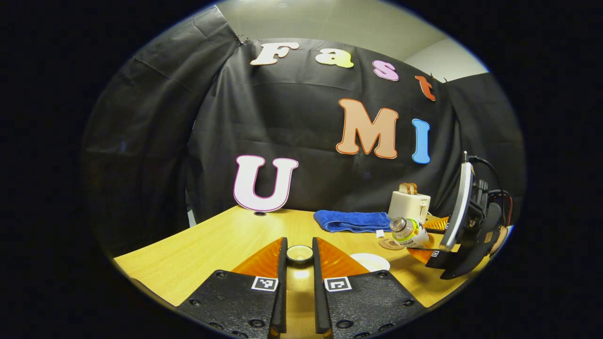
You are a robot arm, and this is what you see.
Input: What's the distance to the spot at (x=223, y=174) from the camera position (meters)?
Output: 0.628
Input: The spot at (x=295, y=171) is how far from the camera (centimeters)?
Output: 68.7
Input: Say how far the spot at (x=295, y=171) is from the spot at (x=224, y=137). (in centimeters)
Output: 38.5
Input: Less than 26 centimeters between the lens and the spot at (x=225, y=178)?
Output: nope
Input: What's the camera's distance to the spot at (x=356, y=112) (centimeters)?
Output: 64.0
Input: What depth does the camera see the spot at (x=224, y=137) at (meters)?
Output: 0.638
